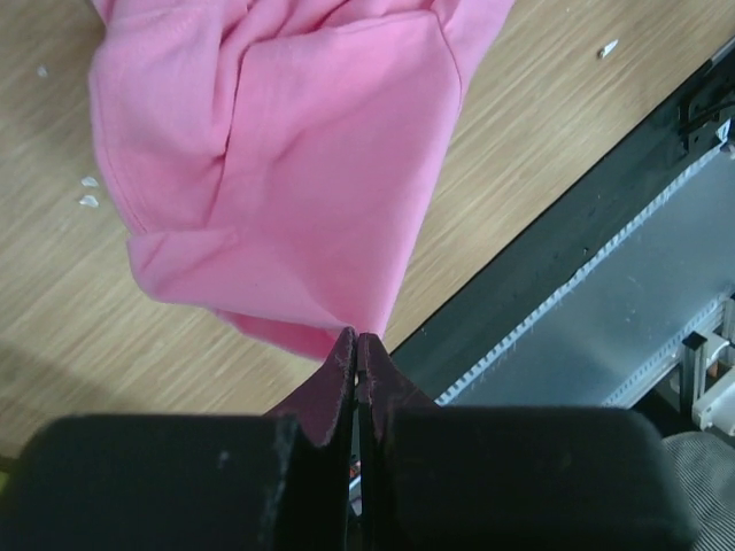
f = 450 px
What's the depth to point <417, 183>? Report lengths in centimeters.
21.7

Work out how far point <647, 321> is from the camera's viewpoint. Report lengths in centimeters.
64.6

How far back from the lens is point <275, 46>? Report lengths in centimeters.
21.0

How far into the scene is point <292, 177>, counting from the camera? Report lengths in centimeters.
22.0

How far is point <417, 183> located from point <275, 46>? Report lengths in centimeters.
9.2

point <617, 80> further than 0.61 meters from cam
No.

